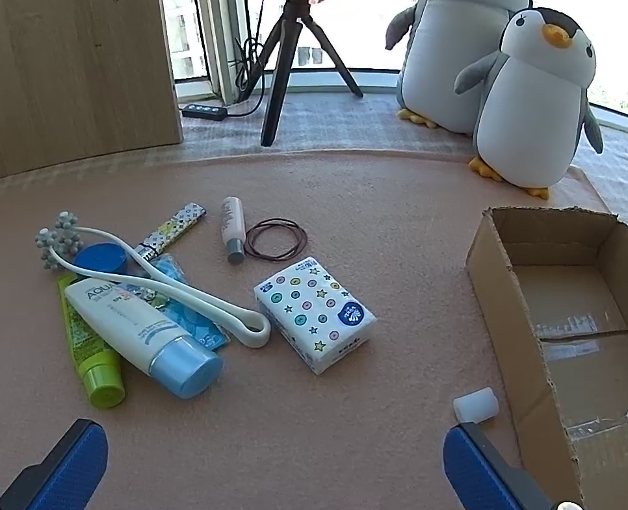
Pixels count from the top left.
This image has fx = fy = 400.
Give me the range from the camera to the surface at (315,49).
roughly 0.564 m
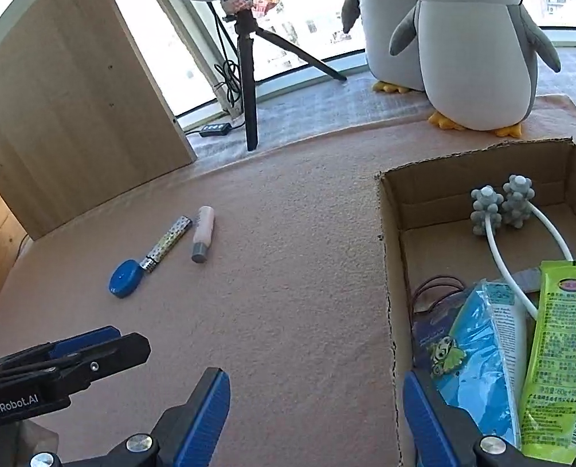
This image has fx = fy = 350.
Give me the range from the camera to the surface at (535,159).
roughly 0.214 m
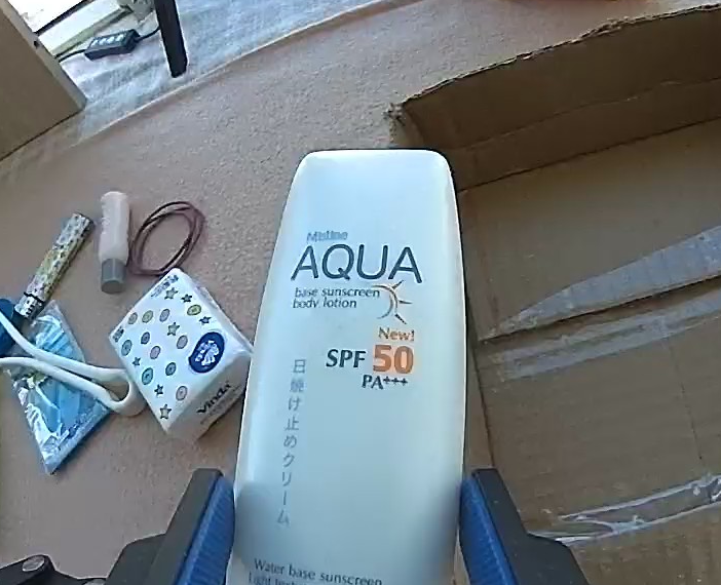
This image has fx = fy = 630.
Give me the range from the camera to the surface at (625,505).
roughly 0.205 m
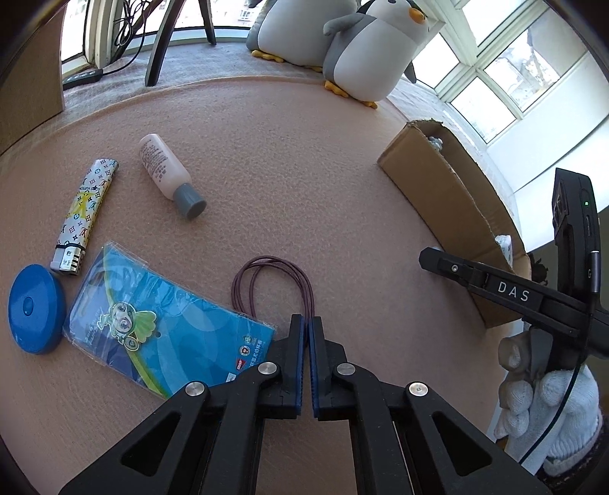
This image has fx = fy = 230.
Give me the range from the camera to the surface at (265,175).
roughly 0.166 m
